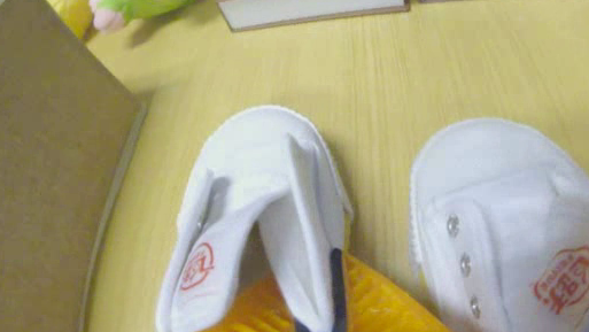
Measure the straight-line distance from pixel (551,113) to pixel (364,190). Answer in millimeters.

That's roughly 128 mm.

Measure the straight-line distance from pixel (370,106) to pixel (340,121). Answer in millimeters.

That's roughly 22 mm.

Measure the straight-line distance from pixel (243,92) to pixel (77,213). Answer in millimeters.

That's roughly 156 mm.

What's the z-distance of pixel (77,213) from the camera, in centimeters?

About 22.4 cm from the camera.

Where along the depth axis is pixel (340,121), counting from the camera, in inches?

I'd estimate 9.1 in.

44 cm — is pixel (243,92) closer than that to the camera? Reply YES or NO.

YES

